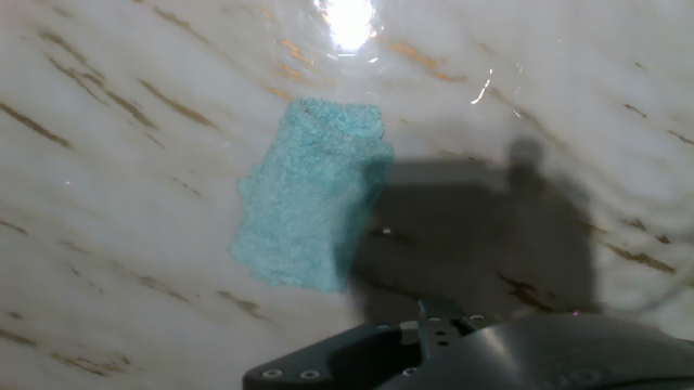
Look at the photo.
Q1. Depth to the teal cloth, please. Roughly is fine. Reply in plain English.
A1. Approximately 0.39 m.

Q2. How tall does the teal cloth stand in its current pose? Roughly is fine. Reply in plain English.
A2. It's 0.06 m tall.

